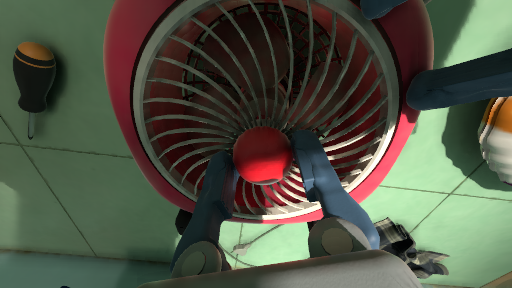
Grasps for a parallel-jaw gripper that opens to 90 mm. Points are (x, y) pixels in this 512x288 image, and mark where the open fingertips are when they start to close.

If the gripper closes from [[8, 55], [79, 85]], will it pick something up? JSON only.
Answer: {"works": true}

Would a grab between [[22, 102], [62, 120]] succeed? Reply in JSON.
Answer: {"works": false, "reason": "slips"}

